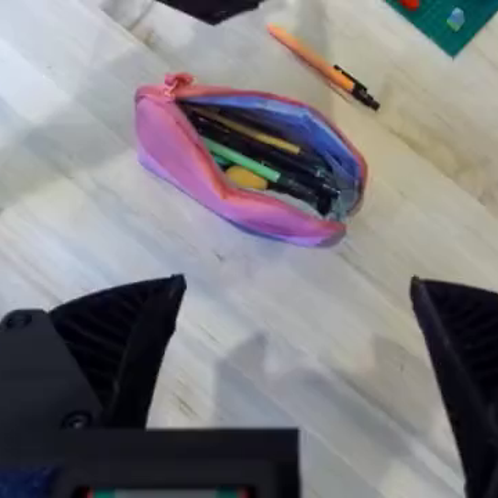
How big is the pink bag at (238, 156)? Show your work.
Physical size ≈ 21.2 cm
Edges: (138, 130), (362, 190)
Apparent size = √((362 − 138)² + (190 − 130)²) = 232 px
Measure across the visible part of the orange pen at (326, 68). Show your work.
Physical size ≈ 14.2 cm
Edges: (267, 28), (378, 104)
Apparent size = √((378 − 267)² + (104 − 28)²) = 135 px
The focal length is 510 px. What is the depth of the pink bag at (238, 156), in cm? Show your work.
Distance from the camera = focal length × physical size ÷ apparent size = 510 × 21.2 ÷ 232 = 46.6 cm
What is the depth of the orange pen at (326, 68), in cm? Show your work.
Distance from the camera = focal length × physical size ÷ apparent size = 510 × 14.2 ÷ 135 = 53.6 cm
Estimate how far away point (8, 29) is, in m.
0.521
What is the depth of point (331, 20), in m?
0.544
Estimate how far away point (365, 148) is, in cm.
52.0
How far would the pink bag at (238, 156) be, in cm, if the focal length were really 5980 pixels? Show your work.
Distance from the camera = focal length × physical size ÷ apparent size = 5980 × 21.2 ÷ 232 = 546.4 cm
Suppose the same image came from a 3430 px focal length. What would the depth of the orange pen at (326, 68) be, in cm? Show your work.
Distance from the camera = focal length × physical size ÷ apparent size = 3430 × 14.2 ÷ 135 = 360.8 cm
